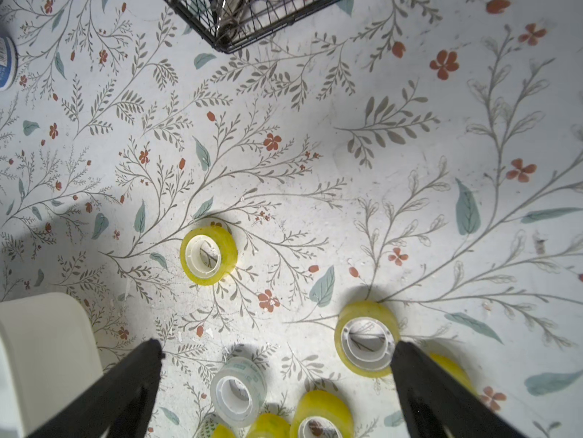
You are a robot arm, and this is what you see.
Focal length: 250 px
**Question:** What's the depth of point (161, 212) in this frame?
[A] 0.24 meters [B] 0.41 meters
**Answer:** [A] 0.24 meters

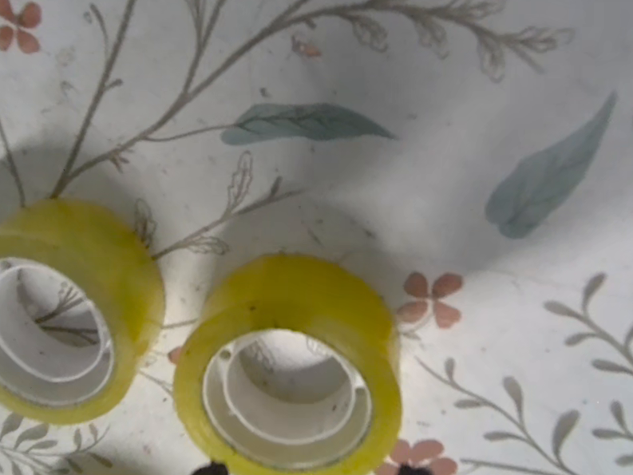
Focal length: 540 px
**Question:** What's the depth of point (181, 326) in this frame?
[A] 0.13 meters [B] 0.63 meters [C] 0.29 meters [D] 1.36 meters
**Answer:** [A] 0.13 meters

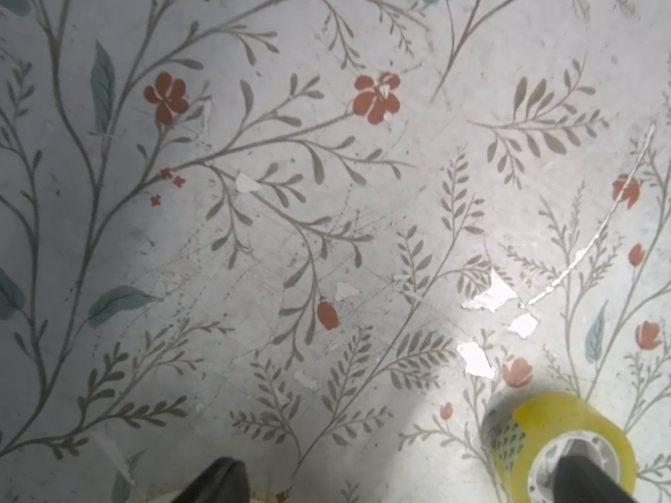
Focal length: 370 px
**Question:** What's the depth of point (501, 403) in this frame?
[A] 0.26 meters [B] 0.14 meters
**Answer:** [B] 0.14 meters

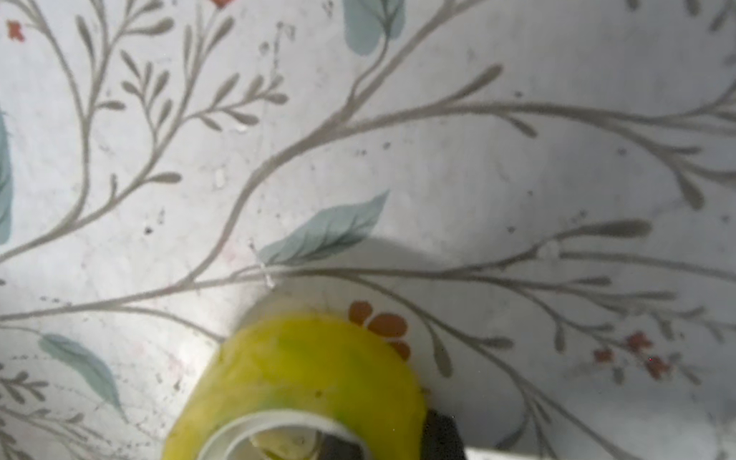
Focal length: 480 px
**Question:** What's the depth of point (102, 340) in this frame?
[A] 0.12 meters [B] 0.21 meters
**Answer:** [A] 0.12 meters

